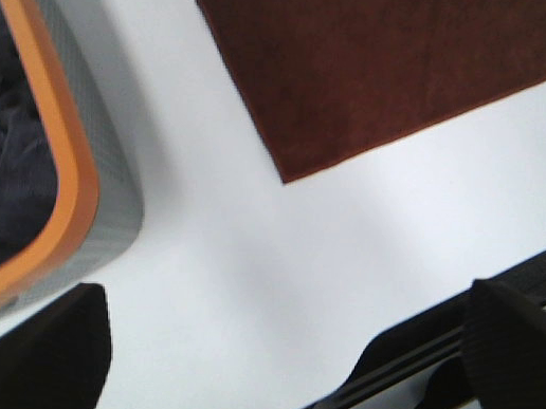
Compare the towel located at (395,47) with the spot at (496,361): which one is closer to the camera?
The spot at (496,361)
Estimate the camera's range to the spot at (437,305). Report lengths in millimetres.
Approx. 431 mm
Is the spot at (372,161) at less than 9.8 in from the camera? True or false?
False
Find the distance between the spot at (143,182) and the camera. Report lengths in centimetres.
Approx. 43.0 cm
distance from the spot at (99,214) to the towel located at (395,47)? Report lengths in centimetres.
Approx. 29.1 cm
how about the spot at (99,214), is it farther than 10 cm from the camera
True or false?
True
